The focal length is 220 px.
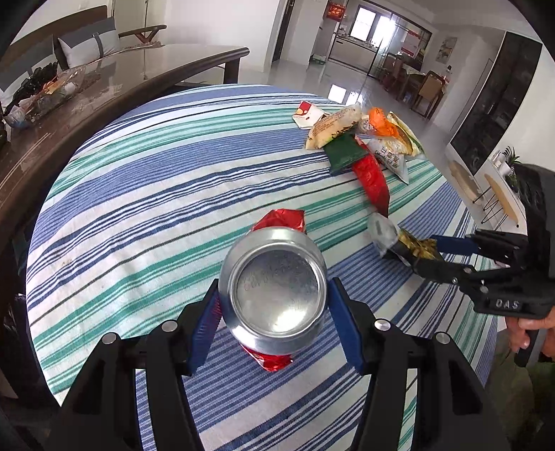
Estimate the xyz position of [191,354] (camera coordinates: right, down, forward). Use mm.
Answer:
(-29, 44, 61)

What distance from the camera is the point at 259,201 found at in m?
0.200

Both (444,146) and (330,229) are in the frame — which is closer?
(330,229)

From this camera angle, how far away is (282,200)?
0.207 metres

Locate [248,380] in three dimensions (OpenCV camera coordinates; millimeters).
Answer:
(-18, 94, 109)

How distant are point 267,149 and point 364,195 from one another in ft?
0.421

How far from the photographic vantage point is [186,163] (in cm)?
21.3

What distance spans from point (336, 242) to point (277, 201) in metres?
0.065

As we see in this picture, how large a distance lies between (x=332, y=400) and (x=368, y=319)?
0.269 feet

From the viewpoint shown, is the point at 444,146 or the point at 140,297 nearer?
the point at 140,297

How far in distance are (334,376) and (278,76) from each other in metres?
2.624

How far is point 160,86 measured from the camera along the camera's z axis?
339 millimetres

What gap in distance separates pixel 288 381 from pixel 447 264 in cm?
15.0

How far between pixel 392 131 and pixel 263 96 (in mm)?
261

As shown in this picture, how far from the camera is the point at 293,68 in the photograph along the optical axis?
98.79 inches

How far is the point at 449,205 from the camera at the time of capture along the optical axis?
29.2cm

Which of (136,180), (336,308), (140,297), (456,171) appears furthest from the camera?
(456,171)

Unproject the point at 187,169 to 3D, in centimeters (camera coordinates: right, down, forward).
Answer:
(-9.3, -5.9, 20.9)

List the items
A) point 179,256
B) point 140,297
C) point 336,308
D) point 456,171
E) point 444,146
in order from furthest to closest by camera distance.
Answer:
1. point 444,146
2. point 456,171
3. point 179,256
4. point 140,297
5. point 336,308

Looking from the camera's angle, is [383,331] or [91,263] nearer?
[383,331]

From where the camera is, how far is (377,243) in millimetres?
176

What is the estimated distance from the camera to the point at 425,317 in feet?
0.511

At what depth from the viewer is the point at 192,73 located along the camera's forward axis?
1.385ft
